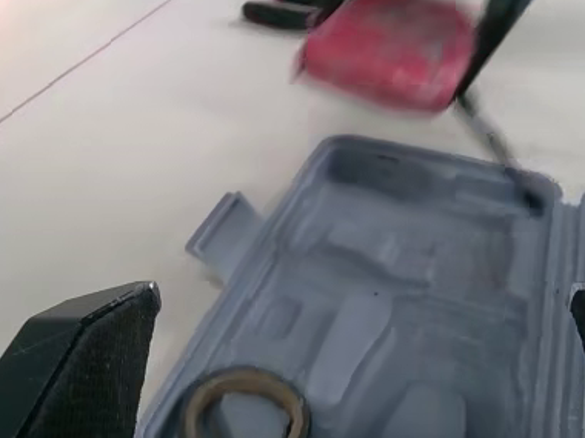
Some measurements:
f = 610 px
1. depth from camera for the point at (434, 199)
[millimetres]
About 298mm.
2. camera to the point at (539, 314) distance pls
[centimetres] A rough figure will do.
It's 23cm away.
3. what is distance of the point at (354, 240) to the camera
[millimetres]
272mm.
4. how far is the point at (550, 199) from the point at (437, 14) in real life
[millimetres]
Just about 106mm.
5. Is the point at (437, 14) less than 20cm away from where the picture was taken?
No.
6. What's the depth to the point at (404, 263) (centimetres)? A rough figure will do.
26cm or so.
